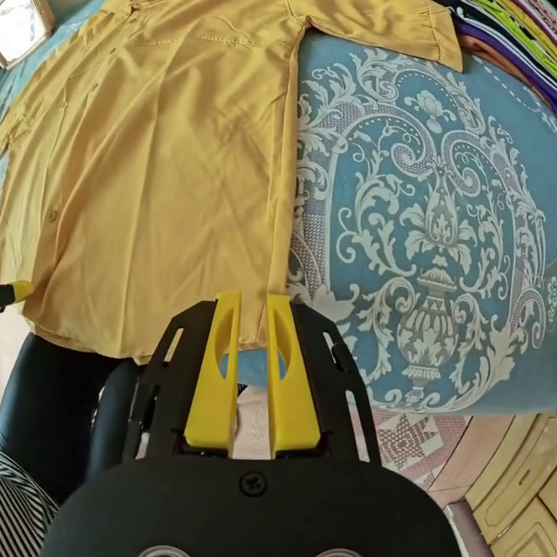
spatial distance the yellow short-sleeve shirt at (159, 170) to pixel (94, 335) (cm):
21.8
distance from camera to pixel (300, 236) (cm):
22.5
the yellow short-sleeve shirt at (159, 170) depth (from camera) (cm):
23.2
3D distance between pixel (210, 127) and pixel (94, 273) (cm):
22.4
distance camera to pixel (214, 190) (cm):
22.6
pixel (94, 335) distance from lens (cm):
23.1
